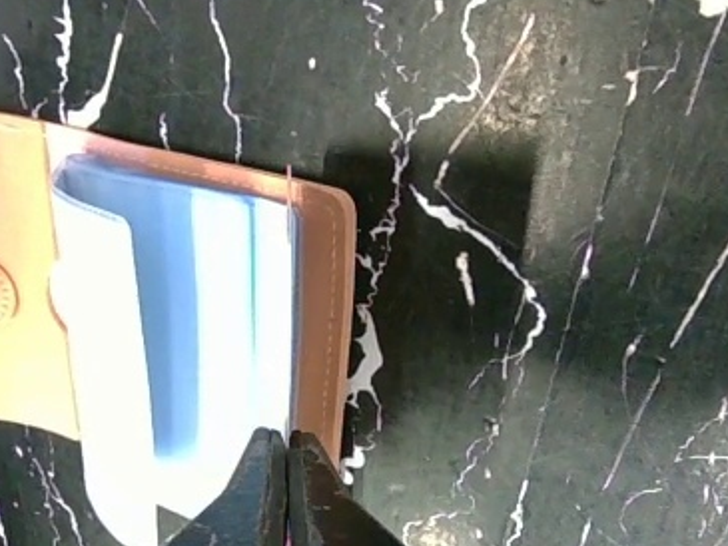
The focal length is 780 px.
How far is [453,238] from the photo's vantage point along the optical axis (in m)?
0.16

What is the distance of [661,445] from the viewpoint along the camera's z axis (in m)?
0.15

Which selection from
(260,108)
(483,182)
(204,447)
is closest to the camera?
(483,182)

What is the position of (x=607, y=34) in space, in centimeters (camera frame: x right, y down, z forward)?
(4.0, -3.9, 13.7)

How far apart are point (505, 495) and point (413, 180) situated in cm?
7.3

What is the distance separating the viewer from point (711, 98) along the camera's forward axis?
5.20 inches

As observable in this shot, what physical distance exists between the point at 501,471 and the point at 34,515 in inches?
7.87

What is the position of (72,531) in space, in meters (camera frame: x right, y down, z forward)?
(-0.108, 0.096, 0.275)

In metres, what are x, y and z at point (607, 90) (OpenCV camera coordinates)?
(0.041, -0.031, 0.140)

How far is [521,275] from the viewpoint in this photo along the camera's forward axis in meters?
0.16

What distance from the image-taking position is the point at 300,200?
0.17m

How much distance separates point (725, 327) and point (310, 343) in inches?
3.20

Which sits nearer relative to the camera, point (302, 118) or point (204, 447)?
point (302, 118)

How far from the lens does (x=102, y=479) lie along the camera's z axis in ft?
0.73

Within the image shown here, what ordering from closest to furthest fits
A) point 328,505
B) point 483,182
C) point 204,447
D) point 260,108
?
1. point 328,505
2. point 483,182
3. point 260,108
4. point 204,447

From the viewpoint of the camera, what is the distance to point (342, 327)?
0.588 feet

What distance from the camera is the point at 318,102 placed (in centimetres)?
16.8

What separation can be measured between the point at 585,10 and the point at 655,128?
23 mm

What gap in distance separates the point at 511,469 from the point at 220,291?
78 millimetres

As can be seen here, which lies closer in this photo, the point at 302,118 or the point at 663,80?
the point at 663,80

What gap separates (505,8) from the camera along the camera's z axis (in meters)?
0.14

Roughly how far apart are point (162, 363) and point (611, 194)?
0.11 metres

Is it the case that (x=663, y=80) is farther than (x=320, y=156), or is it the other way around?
(x=320, y=156)
